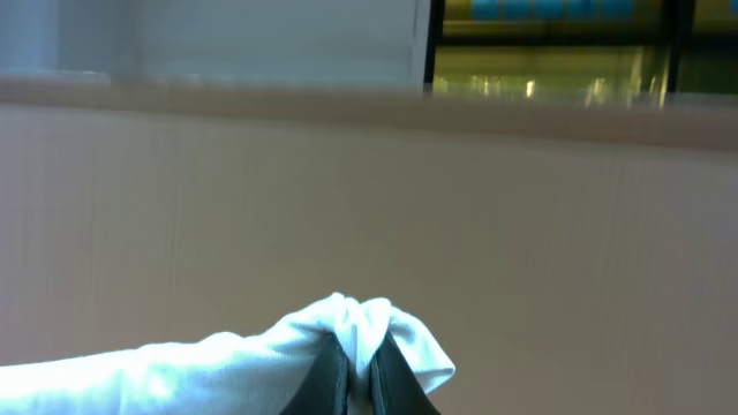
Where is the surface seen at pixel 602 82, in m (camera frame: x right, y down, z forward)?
(1.031, -0.540, 1.613)

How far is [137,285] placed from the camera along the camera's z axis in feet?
1.079

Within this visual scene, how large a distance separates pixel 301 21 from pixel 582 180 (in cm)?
177.7

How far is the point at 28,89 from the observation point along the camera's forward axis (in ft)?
1.106

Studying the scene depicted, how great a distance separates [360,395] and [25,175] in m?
0.429

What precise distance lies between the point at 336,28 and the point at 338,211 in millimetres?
1678

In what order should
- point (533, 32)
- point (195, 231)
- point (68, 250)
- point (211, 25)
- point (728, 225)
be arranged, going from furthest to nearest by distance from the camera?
1. point (211, 25)
2. point (533, 32)
3. point (68, 250)
4. point (195, 231)
5. point (728, 225)

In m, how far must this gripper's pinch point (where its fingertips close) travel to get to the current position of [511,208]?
0.188

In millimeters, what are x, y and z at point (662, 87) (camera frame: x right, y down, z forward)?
(1210, -487, 1509)

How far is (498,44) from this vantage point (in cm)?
169.0

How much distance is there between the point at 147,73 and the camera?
1.868m

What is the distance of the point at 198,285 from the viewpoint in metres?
0.310

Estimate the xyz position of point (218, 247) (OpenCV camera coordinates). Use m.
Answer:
(-0.119, 0.033, 0.304)

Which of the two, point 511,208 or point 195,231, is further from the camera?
point 195,231

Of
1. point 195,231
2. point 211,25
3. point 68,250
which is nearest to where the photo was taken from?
point 195,231

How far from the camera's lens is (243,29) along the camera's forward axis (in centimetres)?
177.8

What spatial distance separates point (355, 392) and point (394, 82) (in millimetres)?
1773

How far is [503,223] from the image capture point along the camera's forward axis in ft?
0.828

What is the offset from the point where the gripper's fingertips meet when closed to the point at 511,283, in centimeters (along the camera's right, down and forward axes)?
(9.9, 1.7, 15.7)

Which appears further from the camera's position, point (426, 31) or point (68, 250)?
point (426, 31)

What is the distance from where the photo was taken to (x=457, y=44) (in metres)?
1.723

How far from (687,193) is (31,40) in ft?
8.136

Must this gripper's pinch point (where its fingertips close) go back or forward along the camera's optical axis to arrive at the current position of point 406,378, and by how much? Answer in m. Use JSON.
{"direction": "back", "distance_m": 0.030}

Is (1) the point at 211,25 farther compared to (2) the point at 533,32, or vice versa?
(1) the point at 211,25

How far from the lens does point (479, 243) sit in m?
0.255

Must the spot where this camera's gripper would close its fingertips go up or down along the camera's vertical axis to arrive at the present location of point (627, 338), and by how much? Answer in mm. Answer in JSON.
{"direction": "down", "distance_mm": 50}

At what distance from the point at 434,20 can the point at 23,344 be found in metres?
1.802
